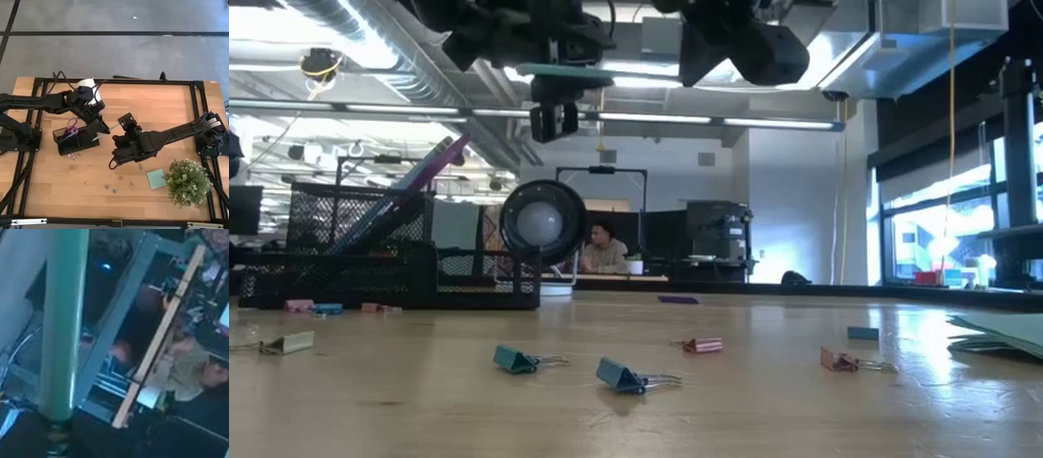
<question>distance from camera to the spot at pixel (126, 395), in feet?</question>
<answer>8.7 feet</answer>
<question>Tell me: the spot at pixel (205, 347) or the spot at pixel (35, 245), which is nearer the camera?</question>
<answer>the spot at pixel (35, 245)</answer>
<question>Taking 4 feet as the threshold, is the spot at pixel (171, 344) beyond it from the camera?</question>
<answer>yes</answer>
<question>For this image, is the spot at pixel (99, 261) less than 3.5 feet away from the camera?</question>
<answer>no</answer>
